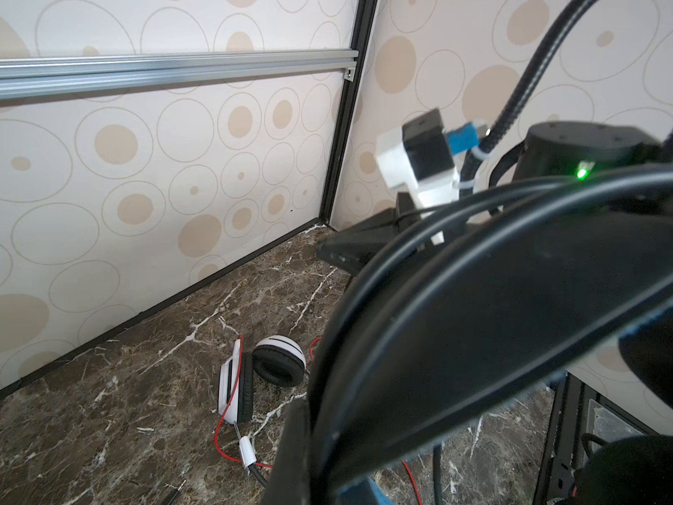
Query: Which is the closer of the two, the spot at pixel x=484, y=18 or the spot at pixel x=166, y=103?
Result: The spot at pixel x=166, y=103.
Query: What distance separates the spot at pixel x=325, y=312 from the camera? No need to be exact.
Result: Approx. 66 cm.
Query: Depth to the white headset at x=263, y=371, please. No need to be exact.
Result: Approx. 50 cm.
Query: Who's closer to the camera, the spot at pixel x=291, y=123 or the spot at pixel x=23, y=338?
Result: The spot at pixel x=23, y=338.
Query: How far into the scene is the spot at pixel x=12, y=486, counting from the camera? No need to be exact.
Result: Approx. 35 cm.
